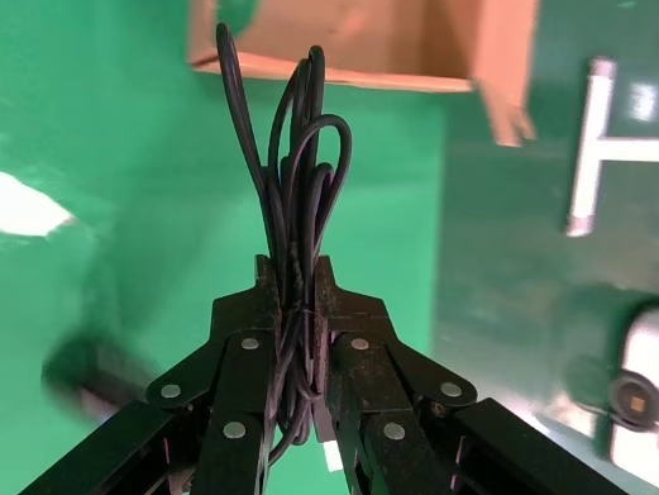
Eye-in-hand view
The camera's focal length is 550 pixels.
By my estimate, the surface at (630, 76) is 21.7 inches from the camera.
The estimated depth of the surface at (158, 187) from the camera is 12.6 inches.
Of the pair the surface at (29, 344) and the surface at (624, 103), the one farther out is the surface at (624, 103).
The surface at (33, 252) appears at a camera distance of 11.4 inches.
